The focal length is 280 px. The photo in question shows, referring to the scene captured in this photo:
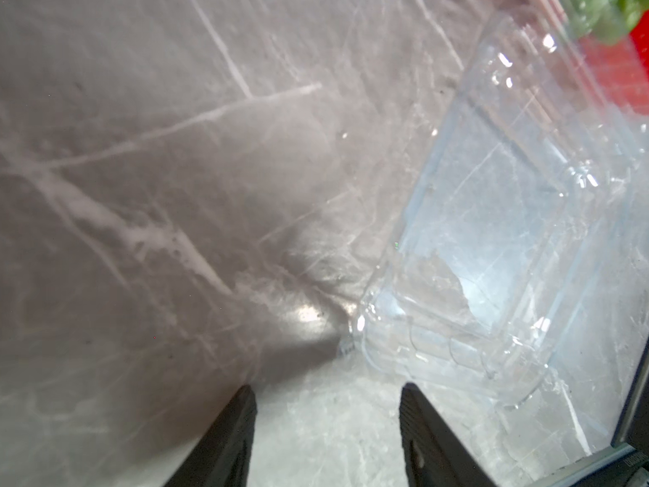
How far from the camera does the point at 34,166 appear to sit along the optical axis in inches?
2.52

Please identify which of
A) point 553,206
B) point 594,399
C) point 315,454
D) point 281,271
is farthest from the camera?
point 594,399

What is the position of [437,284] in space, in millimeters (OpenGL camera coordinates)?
(48, -16, -119)

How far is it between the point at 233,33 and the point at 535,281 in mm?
167

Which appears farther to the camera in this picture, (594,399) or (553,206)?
(594,399)

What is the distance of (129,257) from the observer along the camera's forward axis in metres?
0.075

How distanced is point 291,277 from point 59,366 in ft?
0.208

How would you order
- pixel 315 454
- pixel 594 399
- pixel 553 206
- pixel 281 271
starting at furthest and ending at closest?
pixel 594 399 > pixel 553 206 > pixel 315 454 > pixel 281 271

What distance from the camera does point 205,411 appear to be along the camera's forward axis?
0.093 metres

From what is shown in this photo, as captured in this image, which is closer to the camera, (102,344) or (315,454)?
(102,344)

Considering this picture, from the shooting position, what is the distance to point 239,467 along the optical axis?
65 millimetres

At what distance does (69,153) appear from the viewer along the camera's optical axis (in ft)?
0.215

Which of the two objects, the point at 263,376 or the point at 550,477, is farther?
the point at 550,477

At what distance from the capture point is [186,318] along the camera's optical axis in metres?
0.084

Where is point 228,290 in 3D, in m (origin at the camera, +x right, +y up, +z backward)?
(-0.029, -0.013, -0.087)

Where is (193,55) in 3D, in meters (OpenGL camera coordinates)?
(-0.032, 0.043, -0.070)

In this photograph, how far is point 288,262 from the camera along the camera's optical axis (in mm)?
92

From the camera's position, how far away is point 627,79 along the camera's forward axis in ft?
0.440

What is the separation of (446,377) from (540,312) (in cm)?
6.8

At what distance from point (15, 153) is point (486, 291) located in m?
0.165

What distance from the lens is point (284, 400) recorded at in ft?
0.342

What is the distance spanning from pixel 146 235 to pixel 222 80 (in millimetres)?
43

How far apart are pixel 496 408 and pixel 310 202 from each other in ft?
0.525
